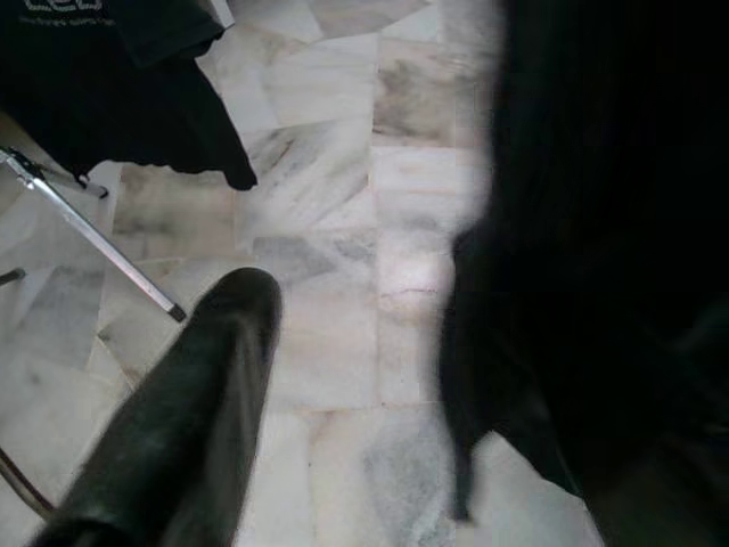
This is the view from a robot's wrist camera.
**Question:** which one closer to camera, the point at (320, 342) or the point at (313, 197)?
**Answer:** the point at (320, 342)

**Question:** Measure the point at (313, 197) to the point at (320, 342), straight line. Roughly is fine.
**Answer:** 332 mm

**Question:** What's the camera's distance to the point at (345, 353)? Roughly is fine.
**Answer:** 833 mm

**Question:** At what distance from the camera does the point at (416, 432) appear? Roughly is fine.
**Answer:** 752 mm

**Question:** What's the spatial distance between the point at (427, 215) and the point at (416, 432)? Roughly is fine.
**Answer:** 418 mm

